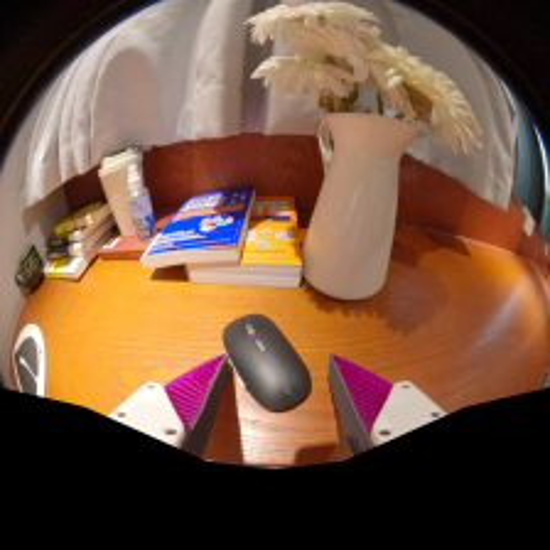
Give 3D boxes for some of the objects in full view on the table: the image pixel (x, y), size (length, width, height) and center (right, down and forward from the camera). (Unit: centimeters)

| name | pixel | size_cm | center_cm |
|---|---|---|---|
| black computer mouse | [263, 359] | [9.9, 5.6, 2.9] | [-0.9, 8.3, 18.8] |

